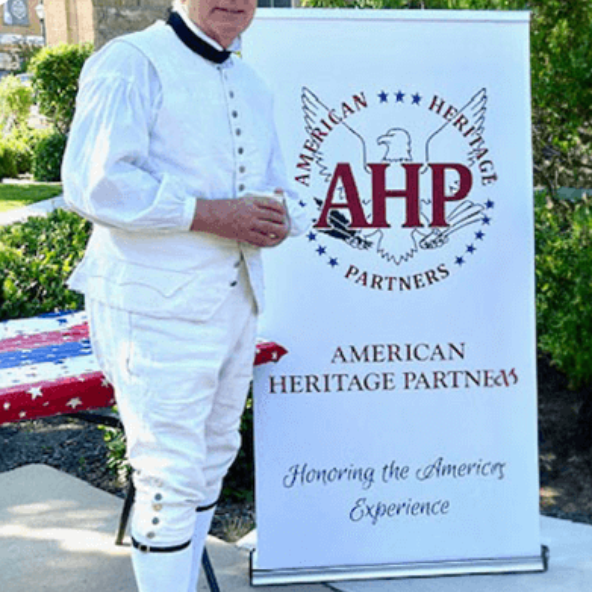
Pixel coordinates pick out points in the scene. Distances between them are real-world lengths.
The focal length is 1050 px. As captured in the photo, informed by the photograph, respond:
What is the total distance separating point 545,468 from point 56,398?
82.0 inches

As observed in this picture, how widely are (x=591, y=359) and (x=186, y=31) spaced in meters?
2.01

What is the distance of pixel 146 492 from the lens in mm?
2393

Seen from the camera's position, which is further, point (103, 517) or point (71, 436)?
point (71, 436)

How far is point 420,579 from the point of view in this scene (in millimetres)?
3158

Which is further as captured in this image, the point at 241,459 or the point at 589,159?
the point at 589,159

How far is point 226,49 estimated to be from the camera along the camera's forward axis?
97.4 inches

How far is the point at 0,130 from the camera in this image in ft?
42.9

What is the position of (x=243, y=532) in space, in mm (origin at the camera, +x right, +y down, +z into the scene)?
(-179, 792, 3574)

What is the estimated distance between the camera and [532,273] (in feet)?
10.3

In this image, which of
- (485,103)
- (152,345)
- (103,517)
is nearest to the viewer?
(152,345)

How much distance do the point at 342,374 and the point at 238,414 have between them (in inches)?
22.2

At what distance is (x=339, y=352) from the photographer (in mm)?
3101

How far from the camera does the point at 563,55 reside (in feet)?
13.5

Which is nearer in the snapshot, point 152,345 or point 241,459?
point 152,345

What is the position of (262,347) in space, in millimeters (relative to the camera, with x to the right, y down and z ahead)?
(-95, 146, 3010)

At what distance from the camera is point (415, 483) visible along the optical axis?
10.4ft

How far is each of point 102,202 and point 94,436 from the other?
2407mm

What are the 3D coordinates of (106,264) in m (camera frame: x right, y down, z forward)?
(-0.43, -0.07, 2.38)

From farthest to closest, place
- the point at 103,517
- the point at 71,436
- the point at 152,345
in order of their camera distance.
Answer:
the point at 71,436, the point at 103,517, the point at 152,345

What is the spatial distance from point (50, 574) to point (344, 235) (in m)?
1.36

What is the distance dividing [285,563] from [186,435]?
3.05 ft

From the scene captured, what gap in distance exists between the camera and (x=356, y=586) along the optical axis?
122 inches
